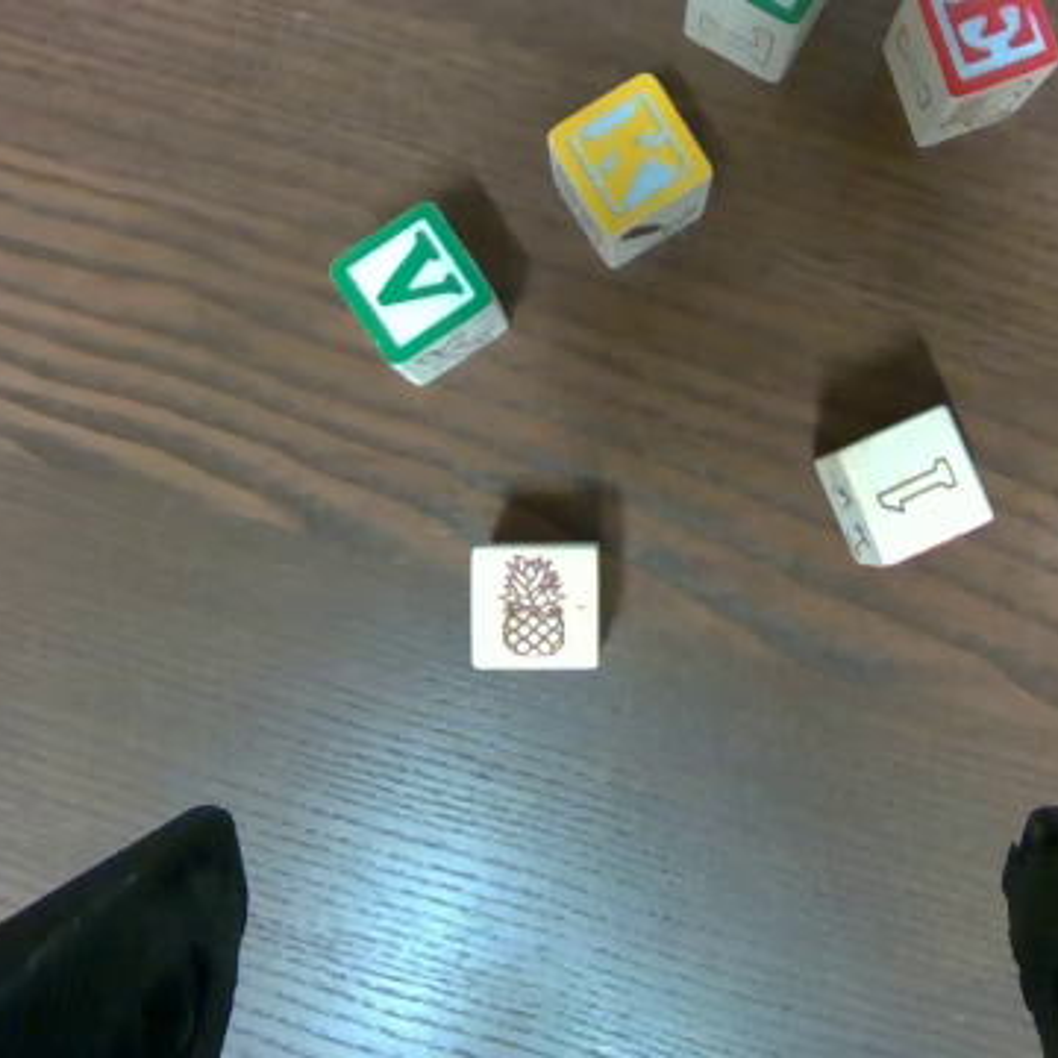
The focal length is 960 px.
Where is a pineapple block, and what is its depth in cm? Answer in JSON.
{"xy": [530, 577], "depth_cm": 22.8}
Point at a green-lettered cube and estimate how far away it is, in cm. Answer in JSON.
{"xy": [412, 283], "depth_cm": 22.8}
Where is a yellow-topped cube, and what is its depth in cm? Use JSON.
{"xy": [633, 174], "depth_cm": 22.8}
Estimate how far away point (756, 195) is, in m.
0.260
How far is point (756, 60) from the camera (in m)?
0.253
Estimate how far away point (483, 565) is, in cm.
22.8
